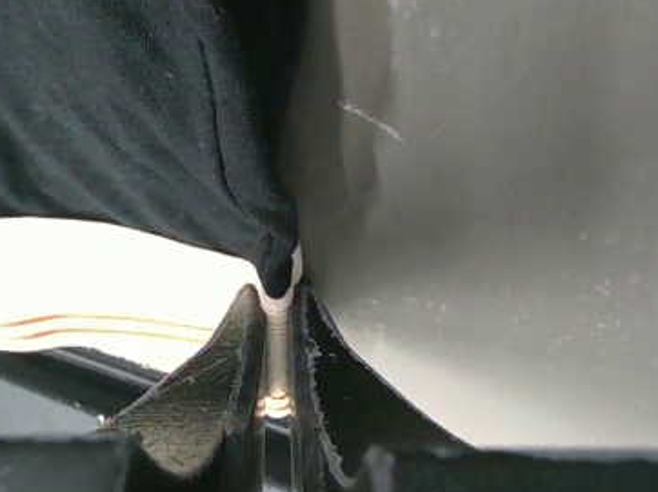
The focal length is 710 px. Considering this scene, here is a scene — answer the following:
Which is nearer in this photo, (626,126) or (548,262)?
(626,126)

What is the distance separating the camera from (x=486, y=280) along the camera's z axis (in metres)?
0.123

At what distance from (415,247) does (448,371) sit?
1.25 inches

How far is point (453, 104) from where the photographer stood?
0.103 m

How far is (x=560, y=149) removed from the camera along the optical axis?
0.100m

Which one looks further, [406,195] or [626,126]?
[406,195]

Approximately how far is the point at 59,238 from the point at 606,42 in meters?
0.124

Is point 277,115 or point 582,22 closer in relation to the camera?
point 582,22

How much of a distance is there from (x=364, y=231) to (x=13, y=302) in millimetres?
102

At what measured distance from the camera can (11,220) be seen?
16.4 cm

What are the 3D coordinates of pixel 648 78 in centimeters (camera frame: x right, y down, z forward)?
(3.9, -2.1, 8.8)

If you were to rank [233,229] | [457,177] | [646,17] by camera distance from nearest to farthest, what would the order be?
[646,17] < [457,177] < [233,229]

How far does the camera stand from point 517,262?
0.117m

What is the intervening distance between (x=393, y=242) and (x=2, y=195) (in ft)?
0.295

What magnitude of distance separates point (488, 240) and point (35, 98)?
0.288 feet

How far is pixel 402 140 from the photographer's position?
0.112 metres

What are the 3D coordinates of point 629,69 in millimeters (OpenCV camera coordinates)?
(37, -22, 88)

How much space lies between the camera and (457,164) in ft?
0.361

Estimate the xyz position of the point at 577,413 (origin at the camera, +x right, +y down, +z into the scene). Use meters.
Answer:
(0.046, 0.031, 0.135)

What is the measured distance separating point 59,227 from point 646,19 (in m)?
0.127

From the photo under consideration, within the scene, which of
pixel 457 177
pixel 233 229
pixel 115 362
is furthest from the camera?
pixel 115 362

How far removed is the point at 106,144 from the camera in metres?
0.131

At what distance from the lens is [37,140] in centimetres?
13.9
